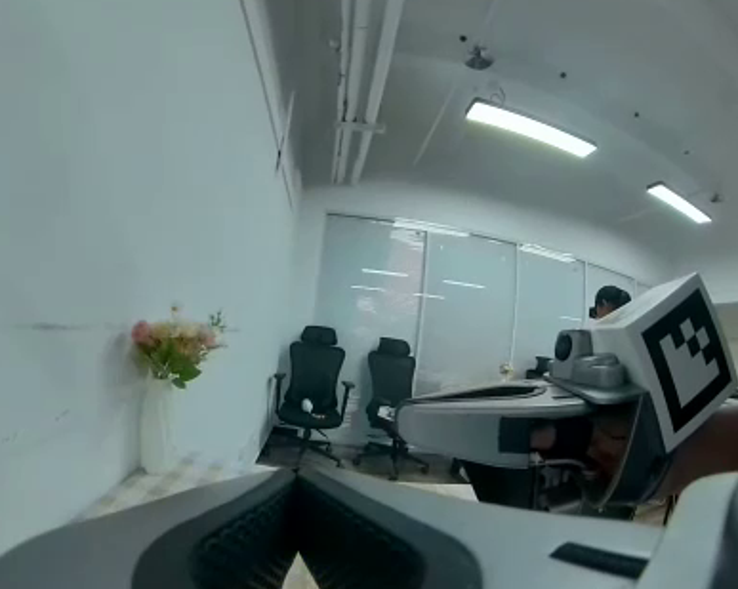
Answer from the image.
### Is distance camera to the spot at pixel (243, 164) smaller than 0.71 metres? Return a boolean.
false

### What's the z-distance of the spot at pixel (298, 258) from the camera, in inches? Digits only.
112.4

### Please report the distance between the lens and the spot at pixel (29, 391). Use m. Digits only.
0.181

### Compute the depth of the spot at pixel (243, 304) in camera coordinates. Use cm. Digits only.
120.6

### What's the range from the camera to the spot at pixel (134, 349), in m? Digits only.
0.419

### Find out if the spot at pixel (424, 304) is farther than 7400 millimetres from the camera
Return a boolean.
false

